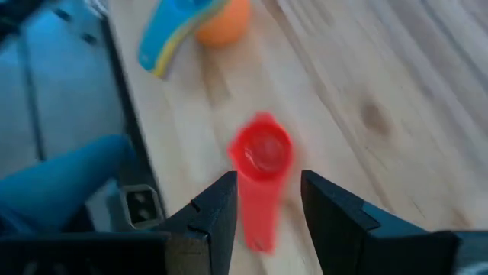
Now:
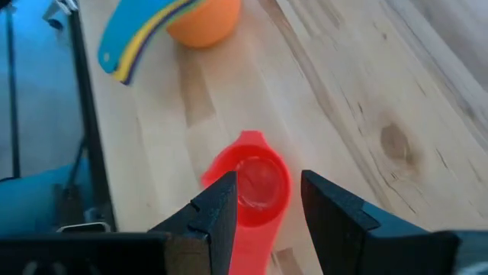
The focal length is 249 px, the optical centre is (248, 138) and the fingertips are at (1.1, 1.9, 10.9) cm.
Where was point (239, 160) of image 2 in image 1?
[254, 135]
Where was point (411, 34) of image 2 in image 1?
[387, 30]
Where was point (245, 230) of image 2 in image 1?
[254, 185]
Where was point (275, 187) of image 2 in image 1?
[282, 154]
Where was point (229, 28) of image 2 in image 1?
[241, 31]
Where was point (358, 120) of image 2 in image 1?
[344, 100]
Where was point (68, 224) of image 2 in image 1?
[126, 183]
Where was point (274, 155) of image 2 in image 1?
[281, 130]
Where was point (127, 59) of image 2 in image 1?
[163, 59]
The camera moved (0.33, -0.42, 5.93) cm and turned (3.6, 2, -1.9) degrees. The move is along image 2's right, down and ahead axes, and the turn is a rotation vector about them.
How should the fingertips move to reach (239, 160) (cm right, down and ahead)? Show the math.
Match in image 1: (254, 135)
Lens distortion: small
With the camera's turn undone = (254, 135) rotated by (-3.6, -2, 1.9) degrees = (245, 151)
Parallax in y = 151 - 160 = -9 px, too small to triangulate
Estimated depth ~ 18.4 cm
Right of the camera = (x - centre x) * depth / focal length = (239 - 248) * 18.4 / 249 = -0.7 cm
Down from the camera = (y - centre y) * depth / focal length = (160 - 138) * 18.4 / 249 = 1.6 cm
Offset = (right, down, depth) - fingertips = (-0.7, 1.6, 18.4) - (1.1, 1.9, 10.9) = (-1.8, -0.3, 7.5) cm
Between the fingers? no
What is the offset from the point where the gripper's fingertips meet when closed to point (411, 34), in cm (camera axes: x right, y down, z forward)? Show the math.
Match in image 1: (387, 30)
Lens distortion: small
With the camera's turn undone = (387, 30) rotated by (-3.6, -2, 1.9) degrees = (376, 54)
Parallax in x = 376 - 411 = -35 px
Pixels from centre = 376 - 248 = 128 px
Depth = (focal length * move right - pixels from centre * move ahead) / parallax = (249 * 0.33 - 128 * 5.93) / (-35) = (82.17 - 759.04) / (-35) = -676.87 / (-35) = 19.3 cm
Right of the camera ~ 12.8 cm
Down from the camera ~ -8.1 cm
Offset = (right, down, depth) - fingertips = (12.8, -8.1, 19.3) - (1.1, 1.9, 10.9) = (11.7, -10.0, 8.4) cm
Between the fingers? no
